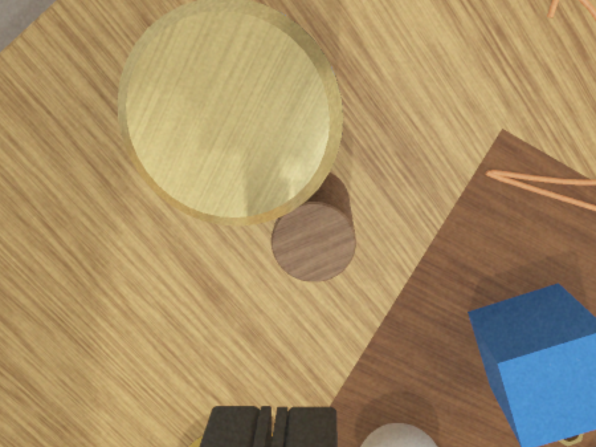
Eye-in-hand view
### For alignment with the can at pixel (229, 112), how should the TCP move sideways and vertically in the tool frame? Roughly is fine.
left 2 centimetres, up 6 centimetres

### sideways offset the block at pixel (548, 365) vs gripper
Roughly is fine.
right 12 centimetres

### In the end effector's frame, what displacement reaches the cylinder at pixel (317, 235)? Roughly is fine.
right 1 centimetre, up 1 centimetre, forward 11 centimetres

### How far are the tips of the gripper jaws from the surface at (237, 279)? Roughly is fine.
approximately 19 centimetres

